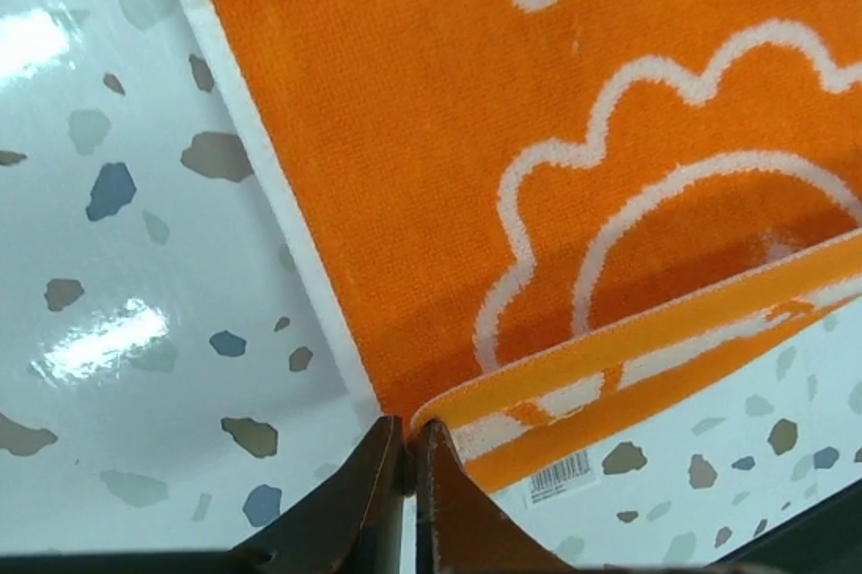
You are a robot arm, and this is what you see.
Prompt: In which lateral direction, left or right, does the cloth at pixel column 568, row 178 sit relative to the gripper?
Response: right

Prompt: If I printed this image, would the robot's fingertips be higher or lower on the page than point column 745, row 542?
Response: higher

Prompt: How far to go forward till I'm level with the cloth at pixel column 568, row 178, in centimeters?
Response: 6.5

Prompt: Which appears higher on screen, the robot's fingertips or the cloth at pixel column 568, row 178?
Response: the cloth at pixel column 568, row 178

